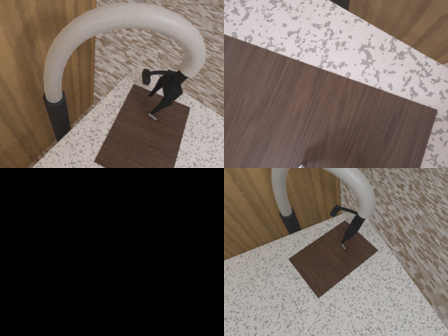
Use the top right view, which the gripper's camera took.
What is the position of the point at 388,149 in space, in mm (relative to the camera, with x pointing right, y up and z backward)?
(58, -73, -165)

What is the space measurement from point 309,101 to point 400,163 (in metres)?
0.12

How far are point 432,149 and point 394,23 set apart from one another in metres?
0.55

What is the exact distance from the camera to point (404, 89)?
18.3cm

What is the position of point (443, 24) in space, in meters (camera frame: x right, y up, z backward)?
(0.324, 0.179, -0.498)

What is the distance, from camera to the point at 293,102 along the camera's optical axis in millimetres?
178

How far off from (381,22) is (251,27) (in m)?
0.56

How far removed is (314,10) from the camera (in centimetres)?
20.9

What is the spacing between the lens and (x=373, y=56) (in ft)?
0.63

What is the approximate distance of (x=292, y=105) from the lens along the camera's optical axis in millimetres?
177

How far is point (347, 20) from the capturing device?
20.5 cm

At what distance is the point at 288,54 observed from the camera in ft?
0.64

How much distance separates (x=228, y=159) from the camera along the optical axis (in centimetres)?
16.3

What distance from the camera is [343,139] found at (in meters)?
0.17

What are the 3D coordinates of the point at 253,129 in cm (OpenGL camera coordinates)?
(-10.2, -5.5, -17.1)
